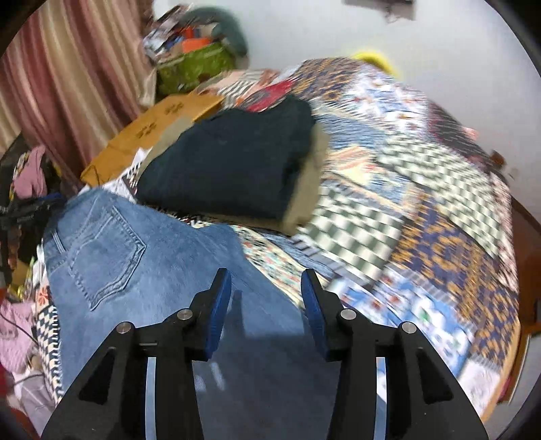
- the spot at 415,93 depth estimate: 37.1 cm
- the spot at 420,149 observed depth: 29.1 cm
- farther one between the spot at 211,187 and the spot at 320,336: the spot at 211,187
